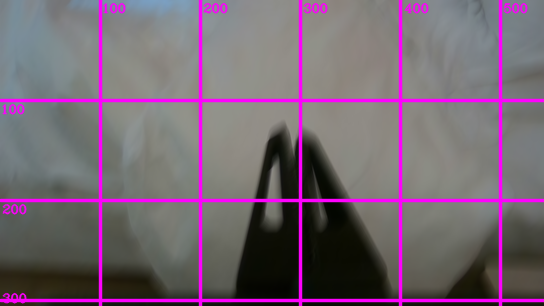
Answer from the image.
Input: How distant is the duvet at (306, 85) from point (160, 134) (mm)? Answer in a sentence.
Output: My estimate is 155mm.
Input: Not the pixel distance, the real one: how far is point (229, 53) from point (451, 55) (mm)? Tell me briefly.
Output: Close to 365mm.
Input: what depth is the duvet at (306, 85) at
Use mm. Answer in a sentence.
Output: It's 286mm away.
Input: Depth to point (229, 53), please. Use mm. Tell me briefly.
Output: About 326mm from the camera.
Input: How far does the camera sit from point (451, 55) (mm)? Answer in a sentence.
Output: I'd say 444mm.
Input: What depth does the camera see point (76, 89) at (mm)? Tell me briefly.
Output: Around 317mm.
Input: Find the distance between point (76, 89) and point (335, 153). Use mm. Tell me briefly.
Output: approx 302mm
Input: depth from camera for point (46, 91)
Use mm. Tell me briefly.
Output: Approximately 336mm.
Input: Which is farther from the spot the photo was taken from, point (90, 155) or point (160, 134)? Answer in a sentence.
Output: It would be point (90, 155).
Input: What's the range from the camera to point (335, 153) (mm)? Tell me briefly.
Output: Depth: 243mm.
